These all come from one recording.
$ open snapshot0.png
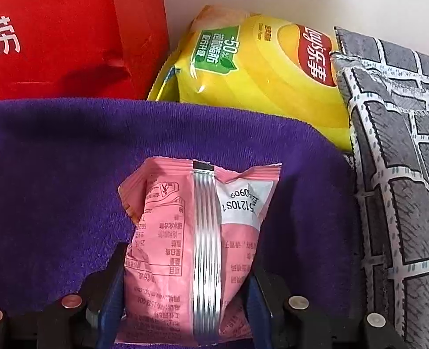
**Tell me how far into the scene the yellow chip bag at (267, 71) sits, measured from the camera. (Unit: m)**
~0.162 metres

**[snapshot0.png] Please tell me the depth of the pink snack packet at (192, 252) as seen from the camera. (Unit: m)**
~0.087 metres

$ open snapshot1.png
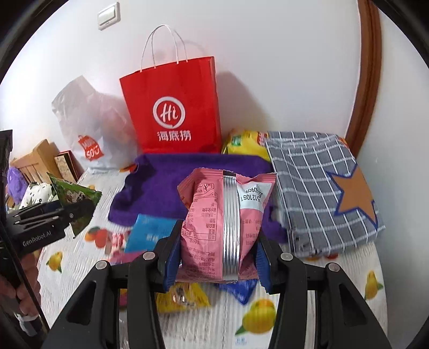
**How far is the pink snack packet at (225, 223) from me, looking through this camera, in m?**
~0.090 metres

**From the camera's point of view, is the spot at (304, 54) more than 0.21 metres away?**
Yes

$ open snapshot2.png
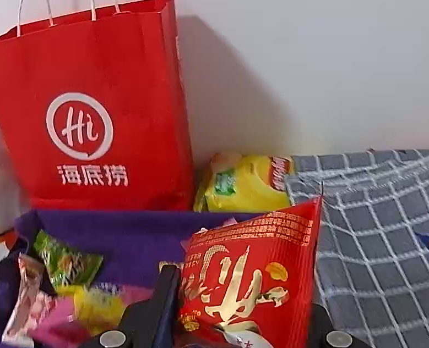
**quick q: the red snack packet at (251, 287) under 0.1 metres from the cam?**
Yes

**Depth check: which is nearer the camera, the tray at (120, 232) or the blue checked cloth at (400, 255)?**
The blue checked cloth

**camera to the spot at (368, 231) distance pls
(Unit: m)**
~0.369 metres

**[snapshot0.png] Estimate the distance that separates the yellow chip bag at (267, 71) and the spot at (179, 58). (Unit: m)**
~0.056 metres

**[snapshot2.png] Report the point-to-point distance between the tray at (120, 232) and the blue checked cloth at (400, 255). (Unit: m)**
~0.343 metres

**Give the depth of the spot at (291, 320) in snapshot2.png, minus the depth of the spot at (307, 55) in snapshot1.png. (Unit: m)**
-0.232 metres

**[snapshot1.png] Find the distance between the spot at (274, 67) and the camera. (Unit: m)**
~0.355 metres

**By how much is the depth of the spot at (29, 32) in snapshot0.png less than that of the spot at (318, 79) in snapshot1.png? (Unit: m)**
0.240 metres

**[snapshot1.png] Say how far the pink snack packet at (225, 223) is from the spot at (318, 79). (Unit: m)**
~0.510 metres

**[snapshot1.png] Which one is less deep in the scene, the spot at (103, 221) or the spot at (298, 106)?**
The spot at (103, 221)

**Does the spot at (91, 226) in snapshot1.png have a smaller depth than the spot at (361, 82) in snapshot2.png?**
Yes

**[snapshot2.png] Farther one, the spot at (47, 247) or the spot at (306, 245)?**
The spot at (47, 247)

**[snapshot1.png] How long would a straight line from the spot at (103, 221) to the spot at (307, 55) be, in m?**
~0.695 metres

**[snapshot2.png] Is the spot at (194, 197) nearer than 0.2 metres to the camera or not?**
No

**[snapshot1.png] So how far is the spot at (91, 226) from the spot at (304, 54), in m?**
~0.726 metres

